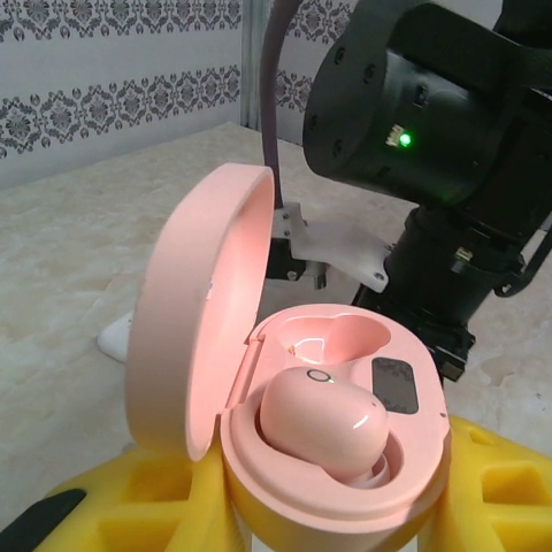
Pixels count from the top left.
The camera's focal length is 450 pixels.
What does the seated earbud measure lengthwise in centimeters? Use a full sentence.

A ruler laid along the seated earbud would read about 2.0 centimetres.

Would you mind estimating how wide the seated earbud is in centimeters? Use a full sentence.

The width across the seated earbud works out to 1.3 centimetres.

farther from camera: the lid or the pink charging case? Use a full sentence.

Between the pink charging case and the lid, the one that lies farther from the camera is the pink charging case.

